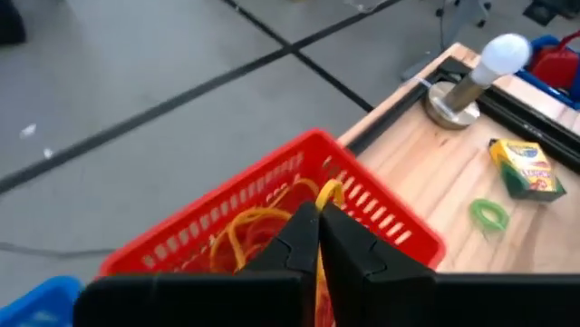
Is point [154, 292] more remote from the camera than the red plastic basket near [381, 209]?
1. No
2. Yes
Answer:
1
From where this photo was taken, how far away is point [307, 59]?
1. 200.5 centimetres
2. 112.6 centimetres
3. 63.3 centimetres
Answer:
1
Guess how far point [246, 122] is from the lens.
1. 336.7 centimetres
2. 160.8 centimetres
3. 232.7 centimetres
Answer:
2
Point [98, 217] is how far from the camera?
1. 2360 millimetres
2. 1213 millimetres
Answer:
2
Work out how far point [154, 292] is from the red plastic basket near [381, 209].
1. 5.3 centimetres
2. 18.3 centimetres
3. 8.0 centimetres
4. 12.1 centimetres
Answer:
2
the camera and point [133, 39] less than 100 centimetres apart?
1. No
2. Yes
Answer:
1
